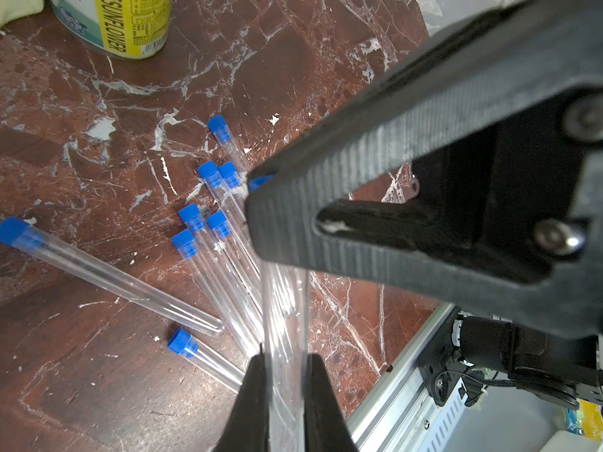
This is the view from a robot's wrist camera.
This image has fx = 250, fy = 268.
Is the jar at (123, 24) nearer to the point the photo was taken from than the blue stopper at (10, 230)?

No.

